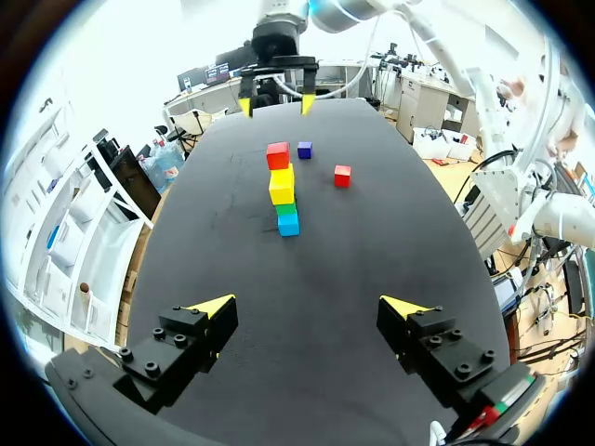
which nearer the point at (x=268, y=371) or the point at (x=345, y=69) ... the point at (x=268, y=371)
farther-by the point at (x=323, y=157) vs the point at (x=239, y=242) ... 126 millimetres
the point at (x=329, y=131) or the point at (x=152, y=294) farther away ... the point at (x=329, y=131)
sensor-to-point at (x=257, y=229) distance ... 335 millimetres
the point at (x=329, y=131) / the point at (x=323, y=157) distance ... 147 millimetres
